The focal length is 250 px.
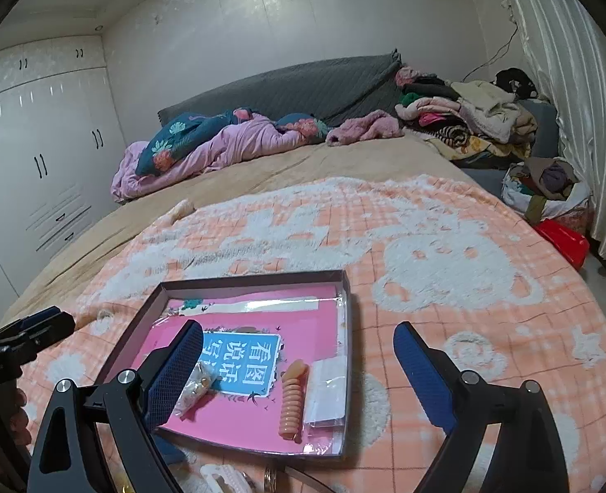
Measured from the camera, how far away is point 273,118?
1798 millimetres

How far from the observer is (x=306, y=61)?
1.684m

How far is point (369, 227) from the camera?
0.476 m

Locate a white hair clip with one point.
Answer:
(225,491)

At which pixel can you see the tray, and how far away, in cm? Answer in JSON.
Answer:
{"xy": [255, 279], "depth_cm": 35.0}

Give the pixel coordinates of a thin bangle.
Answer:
[312,491]

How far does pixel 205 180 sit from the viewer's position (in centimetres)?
125.4

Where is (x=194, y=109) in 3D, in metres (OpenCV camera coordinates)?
(-0.962, -1.232, 1.879)

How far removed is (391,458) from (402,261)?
28.1 cm

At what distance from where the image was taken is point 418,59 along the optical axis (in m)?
1.447

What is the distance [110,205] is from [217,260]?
98.81 inches

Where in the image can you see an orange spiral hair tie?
[293, 396]

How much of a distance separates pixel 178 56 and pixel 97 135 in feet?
3.905

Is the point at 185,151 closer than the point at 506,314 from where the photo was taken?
No

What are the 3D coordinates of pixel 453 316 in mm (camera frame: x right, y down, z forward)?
(179, 81, 254)

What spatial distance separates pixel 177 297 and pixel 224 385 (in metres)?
0.203

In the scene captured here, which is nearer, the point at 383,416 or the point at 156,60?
the point at 383,416

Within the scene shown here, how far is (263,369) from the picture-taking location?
0.824 ft

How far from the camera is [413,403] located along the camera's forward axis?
181 mm

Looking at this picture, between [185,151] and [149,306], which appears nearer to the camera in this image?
[149,306]

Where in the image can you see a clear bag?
[327,392]

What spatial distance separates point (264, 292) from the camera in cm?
35.3
